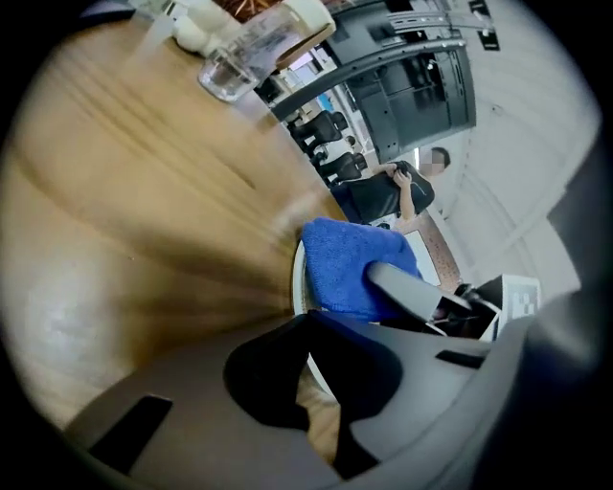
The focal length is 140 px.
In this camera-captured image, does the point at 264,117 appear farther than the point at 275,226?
Yes

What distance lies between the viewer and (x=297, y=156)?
292 millimetres

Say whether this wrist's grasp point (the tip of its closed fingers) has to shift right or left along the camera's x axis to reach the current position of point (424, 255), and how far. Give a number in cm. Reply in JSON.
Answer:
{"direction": "right", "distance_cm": 236.9}

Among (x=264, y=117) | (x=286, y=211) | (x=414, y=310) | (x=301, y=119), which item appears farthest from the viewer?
(x=301, y=119)

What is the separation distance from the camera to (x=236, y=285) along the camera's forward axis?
0.082 meters

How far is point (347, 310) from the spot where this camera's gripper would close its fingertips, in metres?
0.032

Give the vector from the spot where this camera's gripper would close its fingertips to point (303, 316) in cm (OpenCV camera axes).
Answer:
(-1.2, 0.2, -0.6)

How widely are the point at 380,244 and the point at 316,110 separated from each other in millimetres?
3110

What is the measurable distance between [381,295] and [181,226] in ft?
0.556

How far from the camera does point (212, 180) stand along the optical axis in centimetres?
8.9

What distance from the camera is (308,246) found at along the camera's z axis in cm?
14.2

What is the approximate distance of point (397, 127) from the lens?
0.458 meters

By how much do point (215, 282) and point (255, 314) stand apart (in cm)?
3.3

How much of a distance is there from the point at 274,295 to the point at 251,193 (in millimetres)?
91

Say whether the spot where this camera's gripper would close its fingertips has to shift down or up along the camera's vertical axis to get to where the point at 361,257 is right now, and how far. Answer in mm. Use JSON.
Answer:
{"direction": "up", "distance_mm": 40}

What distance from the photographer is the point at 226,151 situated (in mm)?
109

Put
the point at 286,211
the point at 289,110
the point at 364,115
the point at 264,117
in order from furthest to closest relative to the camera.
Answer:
the point at 364,115, the point at 289,110, the point at 264,117, the point at 286,211

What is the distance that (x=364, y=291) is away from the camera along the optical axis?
0.134 meters

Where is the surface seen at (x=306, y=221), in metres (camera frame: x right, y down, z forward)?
(-0.004, -0.034, 0.206)

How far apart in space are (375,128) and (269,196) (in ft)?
2.012

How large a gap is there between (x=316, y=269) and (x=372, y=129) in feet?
2.120

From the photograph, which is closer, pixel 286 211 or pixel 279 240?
pixel 279 240

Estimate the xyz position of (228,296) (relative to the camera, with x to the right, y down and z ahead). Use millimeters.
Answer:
(-47, 30, 75)

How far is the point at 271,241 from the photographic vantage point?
0.413 feet

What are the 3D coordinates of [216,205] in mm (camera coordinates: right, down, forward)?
(-63, -27, 87)

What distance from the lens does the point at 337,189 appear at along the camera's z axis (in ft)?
3.795

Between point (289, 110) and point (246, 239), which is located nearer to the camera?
point (246, 239)
